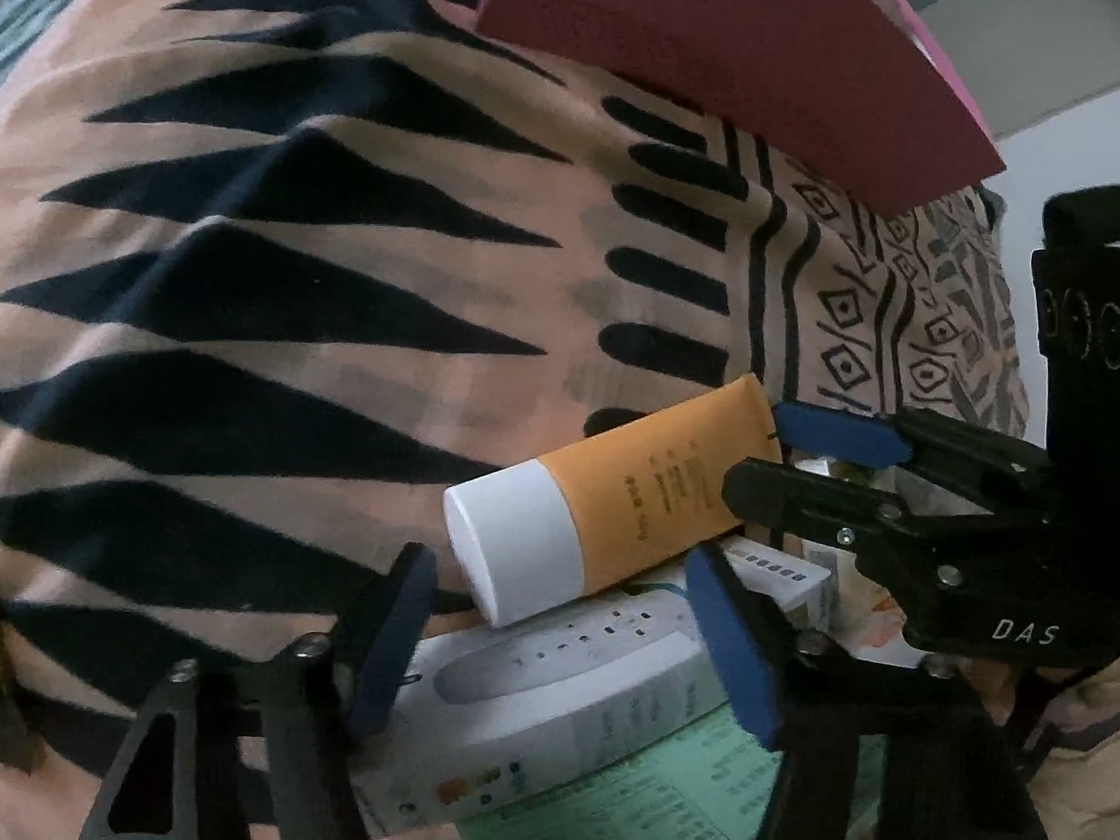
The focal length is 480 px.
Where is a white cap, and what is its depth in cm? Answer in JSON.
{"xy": [512, 531], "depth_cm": 10.9}
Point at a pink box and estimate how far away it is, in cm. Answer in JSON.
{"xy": [768, 54], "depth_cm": 14.2}
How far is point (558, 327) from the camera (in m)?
0.14
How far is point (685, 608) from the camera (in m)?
0.12
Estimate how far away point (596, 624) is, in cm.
11.3
